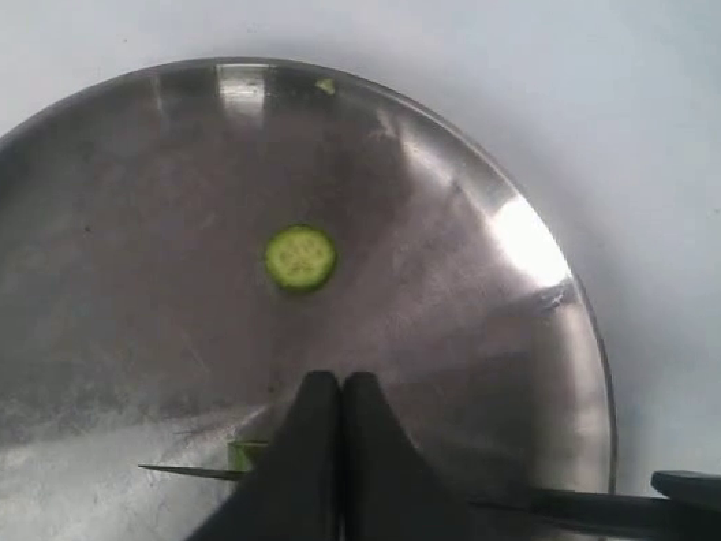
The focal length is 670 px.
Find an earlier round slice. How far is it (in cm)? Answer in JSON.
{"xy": [299, 253], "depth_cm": 25.6}
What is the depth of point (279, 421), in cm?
24.6
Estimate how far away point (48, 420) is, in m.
0.228
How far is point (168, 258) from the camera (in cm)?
25.0
